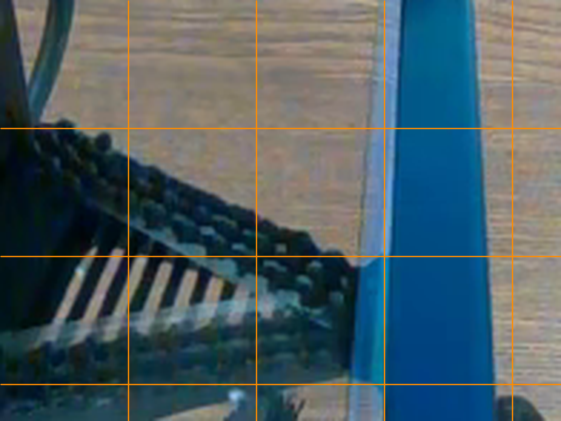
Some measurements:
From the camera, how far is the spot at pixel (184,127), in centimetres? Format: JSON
{"result_cm": 37.4}
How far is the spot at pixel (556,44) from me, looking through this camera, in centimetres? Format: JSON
{"result_cm": 36.0}
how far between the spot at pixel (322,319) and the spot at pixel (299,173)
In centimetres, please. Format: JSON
{"result_cm": 21.8}
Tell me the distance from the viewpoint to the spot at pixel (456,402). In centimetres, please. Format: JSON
{"result_cm": 7.2}
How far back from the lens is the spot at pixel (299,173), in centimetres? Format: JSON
{"result_cm": 36.6}
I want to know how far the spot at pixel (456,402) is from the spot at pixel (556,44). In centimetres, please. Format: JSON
{"result_cm": 31.5}
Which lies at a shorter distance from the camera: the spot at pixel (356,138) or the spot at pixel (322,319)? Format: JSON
{"result": "spot at pixel (322,319)"}
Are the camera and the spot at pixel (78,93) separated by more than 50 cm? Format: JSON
{"result": false}
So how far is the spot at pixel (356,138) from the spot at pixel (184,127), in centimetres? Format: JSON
{"result_cm": 6.8}
